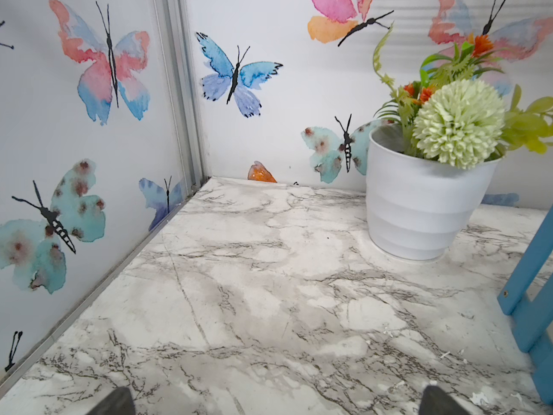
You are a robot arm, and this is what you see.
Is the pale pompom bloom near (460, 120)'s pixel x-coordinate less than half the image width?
no
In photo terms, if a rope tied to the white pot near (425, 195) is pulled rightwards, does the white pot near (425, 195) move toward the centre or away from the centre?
away from the centre
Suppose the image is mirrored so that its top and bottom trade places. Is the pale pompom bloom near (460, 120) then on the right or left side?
right
